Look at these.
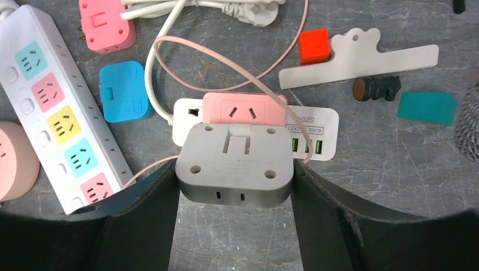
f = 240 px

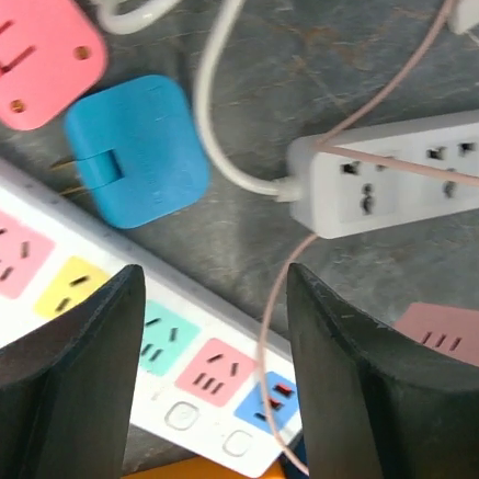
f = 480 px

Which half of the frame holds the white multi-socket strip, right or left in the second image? Right
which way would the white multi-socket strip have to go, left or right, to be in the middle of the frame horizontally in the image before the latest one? Right
